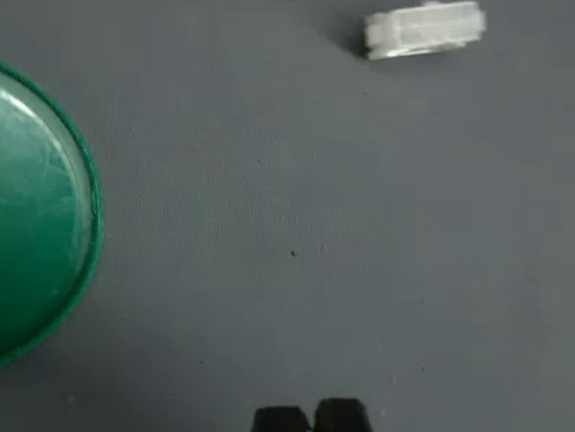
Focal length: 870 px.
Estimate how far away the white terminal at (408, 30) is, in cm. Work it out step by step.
Actual size ≈ 3.1 cm
Endpoints: (365, 38), (485, 18)
Size in pixels = √((485 - 365)² + (38 - 18)²) = 122 px
Distance from the camera = focal length · actual size / size in pixels = 870 · 3.1 / 122 = 22.1 cm
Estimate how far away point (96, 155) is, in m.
0.233
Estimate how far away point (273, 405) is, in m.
0.158
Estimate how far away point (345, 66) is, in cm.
24.3
